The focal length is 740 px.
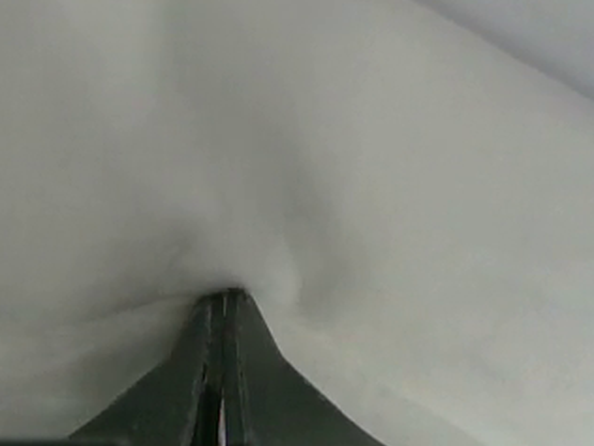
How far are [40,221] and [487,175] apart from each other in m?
0.09

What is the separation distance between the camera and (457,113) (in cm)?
14.8

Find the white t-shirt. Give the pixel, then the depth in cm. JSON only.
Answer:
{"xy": [187, 121], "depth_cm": 13.8}

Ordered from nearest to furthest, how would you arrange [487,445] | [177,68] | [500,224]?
[177,68] < [500,224] < [487,445]

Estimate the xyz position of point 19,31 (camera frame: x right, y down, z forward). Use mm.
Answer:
(-50, -35, 128)

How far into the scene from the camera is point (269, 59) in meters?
0.14

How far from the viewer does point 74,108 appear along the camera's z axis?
0.13m

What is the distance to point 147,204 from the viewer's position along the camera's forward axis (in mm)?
142

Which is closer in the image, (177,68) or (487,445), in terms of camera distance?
(177,68)

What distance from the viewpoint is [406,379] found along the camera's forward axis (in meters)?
0.17

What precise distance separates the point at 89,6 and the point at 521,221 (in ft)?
0.32

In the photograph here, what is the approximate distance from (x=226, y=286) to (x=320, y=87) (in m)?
0.05

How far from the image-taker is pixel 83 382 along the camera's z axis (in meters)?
0.16

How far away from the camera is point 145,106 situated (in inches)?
5.35

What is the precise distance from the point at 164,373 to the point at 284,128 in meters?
0.06

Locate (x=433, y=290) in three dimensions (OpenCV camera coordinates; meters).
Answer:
(0.029, 0.014, 0.161)

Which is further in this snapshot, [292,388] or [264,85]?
[264,85]

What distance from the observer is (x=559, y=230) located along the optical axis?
161 mm
